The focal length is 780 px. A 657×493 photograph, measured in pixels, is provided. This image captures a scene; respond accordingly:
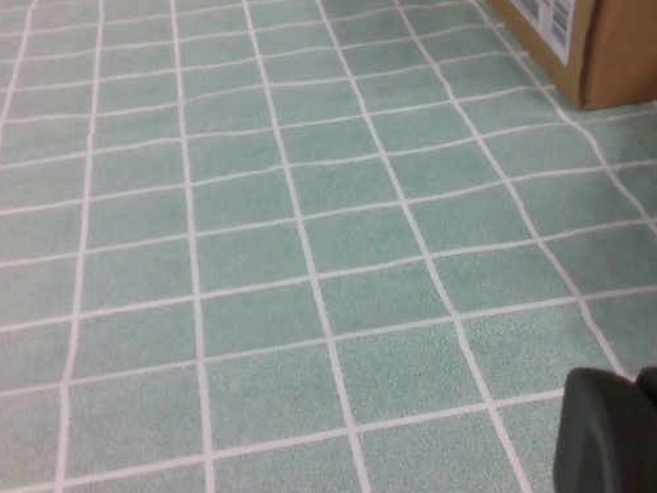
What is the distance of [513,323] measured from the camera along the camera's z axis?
0.297 m

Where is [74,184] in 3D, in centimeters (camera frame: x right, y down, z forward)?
(-12.5, -3.1, 38.9)

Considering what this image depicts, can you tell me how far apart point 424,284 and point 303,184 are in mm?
90

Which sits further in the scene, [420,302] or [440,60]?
[440,60]

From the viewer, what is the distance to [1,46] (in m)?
0.511

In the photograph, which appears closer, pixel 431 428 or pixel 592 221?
pixel 431 428

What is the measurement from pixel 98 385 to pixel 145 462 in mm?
42

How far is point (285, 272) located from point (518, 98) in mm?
174

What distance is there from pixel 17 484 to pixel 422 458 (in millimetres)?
133

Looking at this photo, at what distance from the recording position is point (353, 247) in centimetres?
33.7

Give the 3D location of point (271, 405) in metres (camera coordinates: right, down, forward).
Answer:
(-0.020, 0.056, 0.276)

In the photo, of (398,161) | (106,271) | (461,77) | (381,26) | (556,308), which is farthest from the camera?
(381,26)

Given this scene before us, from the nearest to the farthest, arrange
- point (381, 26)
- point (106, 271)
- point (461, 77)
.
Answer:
point (106, 271), point (461, 77), point (381, 26)

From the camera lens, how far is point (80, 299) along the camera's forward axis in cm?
32.4

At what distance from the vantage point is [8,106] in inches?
17.80

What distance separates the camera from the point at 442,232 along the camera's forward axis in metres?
0.341

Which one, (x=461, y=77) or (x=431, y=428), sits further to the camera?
(x=461, y=77)

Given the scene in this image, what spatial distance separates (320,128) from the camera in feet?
1.351

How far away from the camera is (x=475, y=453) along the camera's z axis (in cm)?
25.5

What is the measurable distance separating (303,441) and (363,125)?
0.197 meters

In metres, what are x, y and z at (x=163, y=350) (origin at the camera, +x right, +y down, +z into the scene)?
(-0.063, 0.040, 0.299)

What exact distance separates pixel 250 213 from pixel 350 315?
82 mm

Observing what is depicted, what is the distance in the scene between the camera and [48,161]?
0.404 metres
